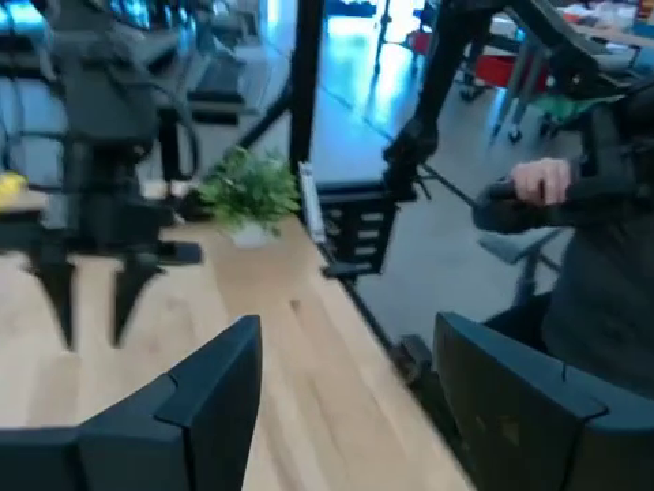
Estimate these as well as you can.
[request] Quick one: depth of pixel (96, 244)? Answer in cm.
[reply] 34.7 cm.
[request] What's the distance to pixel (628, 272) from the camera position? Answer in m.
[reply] 0.664 m.
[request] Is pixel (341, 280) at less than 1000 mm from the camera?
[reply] Yes.
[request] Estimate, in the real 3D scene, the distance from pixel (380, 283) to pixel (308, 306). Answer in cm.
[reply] 151.2 cm.
